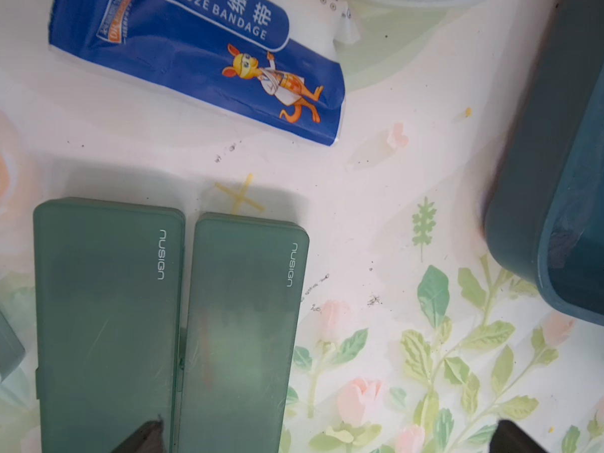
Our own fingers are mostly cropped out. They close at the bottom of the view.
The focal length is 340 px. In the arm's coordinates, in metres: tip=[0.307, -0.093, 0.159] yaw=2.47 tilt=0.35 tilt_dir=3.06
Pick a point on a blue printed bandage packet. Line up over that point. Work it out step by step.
Blue printed bandage packet: pixel (223, 29)
Where the gripper would land: (274, 282)
Error right in the picture ≈ -0.019 m
Error up in the picture ≈ 0.127 m
Picture right, in the arm's axes = (cos(yaw), sin(yaw)) = (cos(2.47), sin(2.47)) = (-0.783, 0.622)
Picture up, in the arm's axes = (-sin(yaw), cos(yaw)) = (-0.622, -0.783)
Move = error right * picture right + error up * picture up = -0.019 * (-0.783, 0.622) + 0.127 * (-0.622, -0.783) = (-0.064, -0.111) m
New position = tip + move = (0.307, -0.093) + (-0.064, -0.111) = (0.243, -0.204) m
Distance to move = sqrt((-0.064)^2 + (-0.111)^2) = 0.128 m
Lined up before the move (within 0.02 m)? 0.128 >= 0.02, so no
